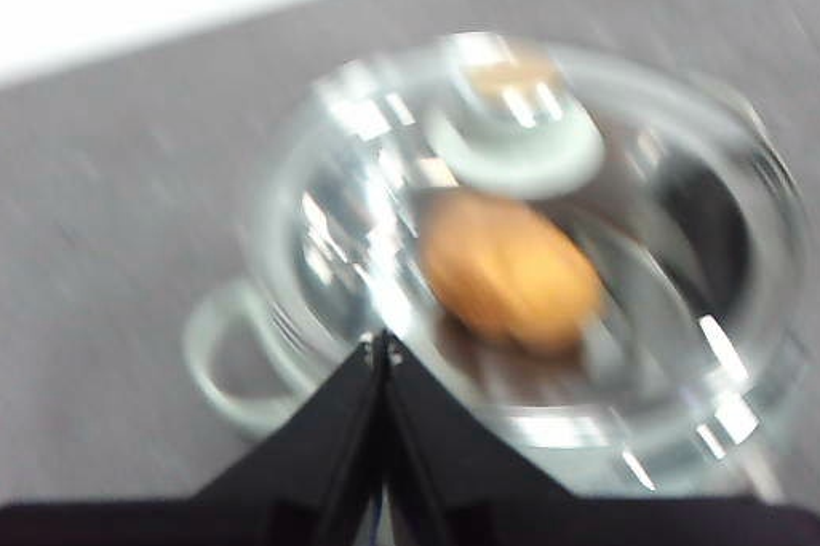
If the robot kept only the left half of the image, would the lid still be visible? No.
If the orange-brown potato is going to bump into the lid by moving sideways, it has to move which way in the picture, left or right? Right.
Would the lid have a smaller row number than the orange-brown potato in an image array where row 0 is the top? Yes.
